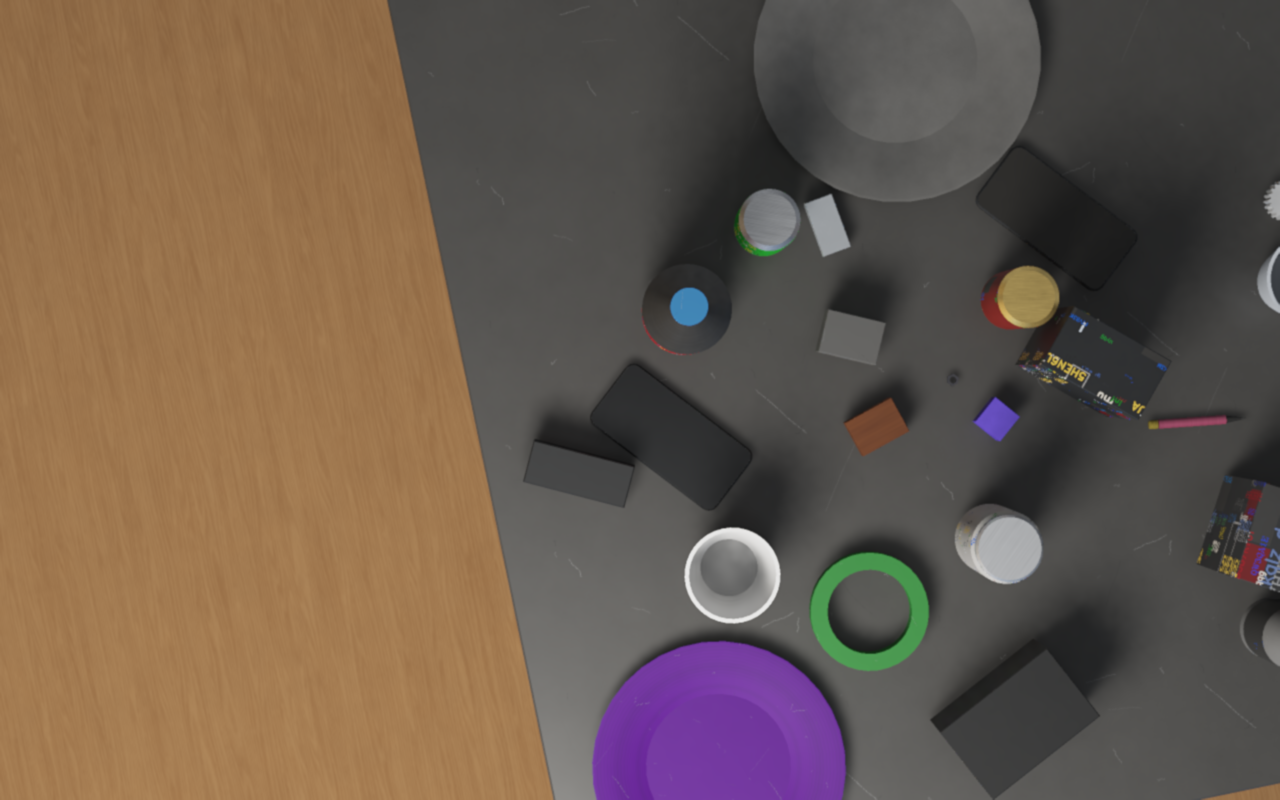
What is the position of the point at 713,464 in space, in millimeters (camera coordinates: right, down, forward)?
(66, 58, 2655)

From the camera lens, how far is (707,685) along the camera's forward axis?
2.658m

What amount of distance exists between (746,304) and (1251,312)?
457 millimetres

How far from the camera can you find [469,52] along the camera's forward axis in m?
2.658

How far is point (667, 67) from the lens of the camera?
104.67 inches

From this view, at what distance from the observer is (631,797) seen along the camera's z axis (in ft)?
8.715

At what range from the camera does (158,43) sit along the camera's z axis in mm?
3500

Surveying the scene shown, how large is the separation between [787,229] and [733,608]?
13.52 inches

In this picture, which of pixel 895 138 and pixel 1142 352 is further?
pixel 895 138

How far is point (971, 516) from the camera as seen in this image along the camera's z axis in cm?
260.9

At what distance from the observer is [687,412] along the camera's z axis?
8.708ft

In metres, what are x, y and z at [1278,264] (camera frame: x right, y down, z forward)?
(0.577, -0.122, 2.657)

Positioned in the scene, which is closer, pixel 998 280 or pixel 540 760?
pixel 998 280

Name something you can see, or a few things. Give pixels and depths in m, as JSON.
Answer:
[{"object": "block", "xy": [995, 418], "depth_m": 2.635}, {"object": "can", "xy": [767, 222], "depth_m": 2.526}]

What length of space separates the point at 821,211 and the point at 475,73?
33.7 cm

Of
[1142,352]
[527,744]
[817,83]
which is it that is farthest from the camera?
[527,744]

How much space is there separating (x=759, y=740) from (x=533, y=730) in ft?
2.902

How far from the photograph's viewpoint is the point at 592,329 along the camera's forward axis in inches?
104.78
